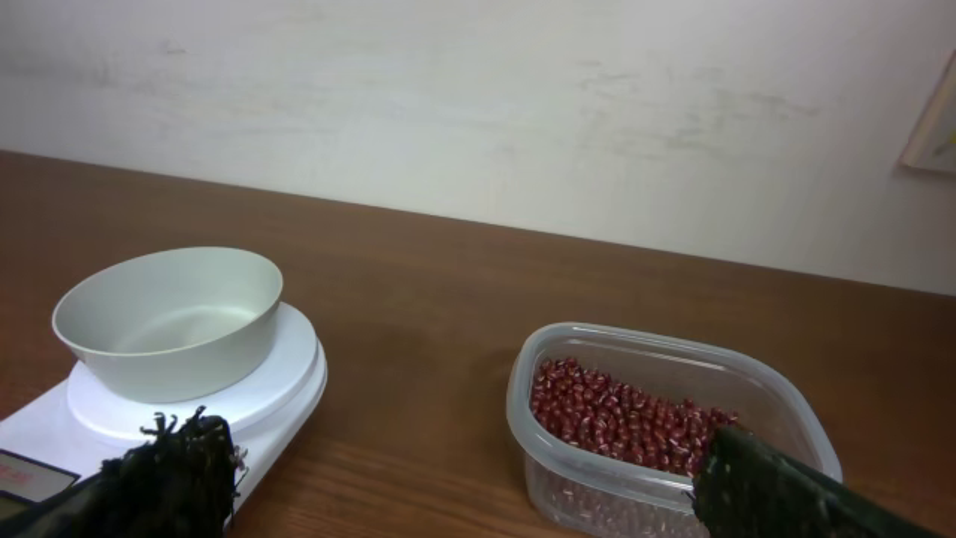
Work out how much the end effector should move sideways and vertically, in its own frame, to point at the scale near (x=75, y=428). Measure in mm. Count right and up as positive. -229, -126
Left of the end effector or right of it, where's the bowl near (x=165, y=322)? left
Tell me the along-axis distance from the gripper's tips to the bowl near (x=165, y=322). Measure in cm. 21.5
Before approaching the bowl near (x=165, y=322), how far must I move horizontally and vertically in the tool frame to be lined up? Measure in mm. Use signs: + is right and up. -216, -101
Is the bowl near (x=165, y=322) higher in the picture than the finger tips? yes
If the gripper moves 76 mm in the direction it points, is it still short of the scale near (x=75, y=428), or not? yes
